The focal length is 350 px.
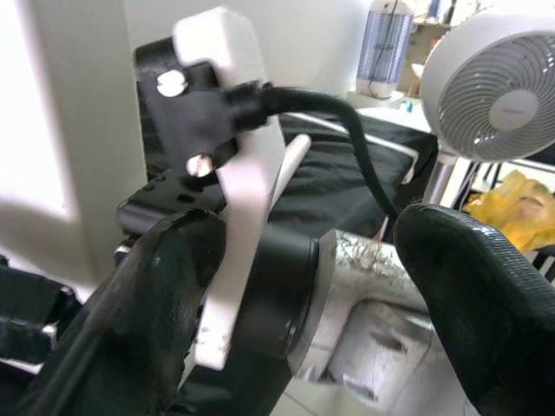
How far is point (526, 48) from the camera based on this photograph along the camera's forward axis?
1.574ft

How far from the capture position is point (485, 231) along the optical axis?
75mm

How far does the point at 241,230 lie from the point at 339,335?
5.3cm

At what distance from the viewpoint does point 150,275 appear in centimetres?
6.5

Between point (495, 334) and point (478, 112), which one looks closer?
point (495, 334)

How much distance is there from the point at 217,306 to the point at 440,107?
55.8 centimetres

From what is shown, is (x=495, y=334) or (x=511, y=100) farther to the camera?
(x=511, y=100)

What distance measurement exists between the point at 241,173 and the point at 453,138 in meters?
0.59

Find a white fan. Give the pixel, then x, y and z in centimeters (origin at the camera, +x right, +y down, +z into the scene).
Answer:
[499,87], at (32.4, -18.0, 52.4)

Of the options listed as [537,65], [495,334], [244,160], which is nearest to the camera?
[495,334]

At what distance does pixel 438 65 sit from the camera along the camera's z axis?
0.55m

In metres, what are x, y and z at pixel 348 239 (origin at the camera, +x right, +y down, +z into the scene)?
(0.025, 0.012, 0.131)

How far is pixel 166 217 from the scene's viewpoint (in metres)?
0.08

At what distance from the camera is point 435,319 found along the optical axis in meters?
0.08

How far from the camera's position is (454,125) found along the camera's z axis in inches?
22.60

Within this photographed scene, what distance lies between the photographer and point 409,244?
0.309 ft

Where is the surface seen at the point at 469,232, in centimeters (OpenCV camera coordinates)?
(4.0, 0.5, 7.5)

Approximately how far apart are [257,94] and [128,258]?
43mm
